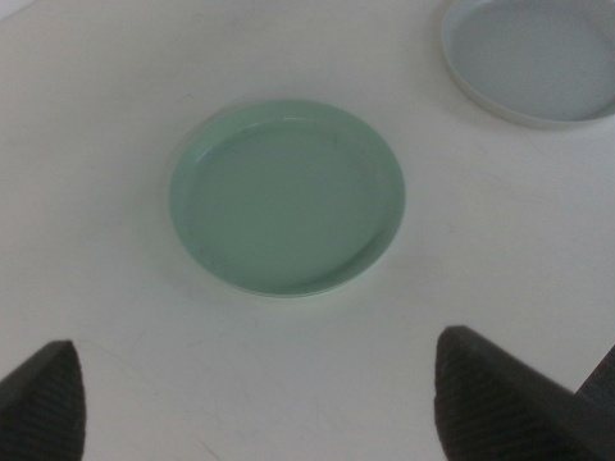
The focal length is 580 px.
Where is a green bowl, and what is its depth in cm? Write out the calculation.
Pixel: (286, 196)
Opposite edges: (169, 198), (404, 198)
Span in pixels = 404 - 169 = 235 px
Physical span: about 18.8 cm
Depth = focal length * physical span / span in pixels = 580 * 18.8 / 235 = 46.4 cm
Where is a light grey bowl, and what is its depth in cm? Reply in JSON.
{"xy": [550, 62], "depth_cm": 54.5}
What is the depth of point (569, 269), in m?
0.437
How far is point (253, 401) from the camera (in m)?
0.399
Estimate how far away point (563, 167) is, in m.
0.485
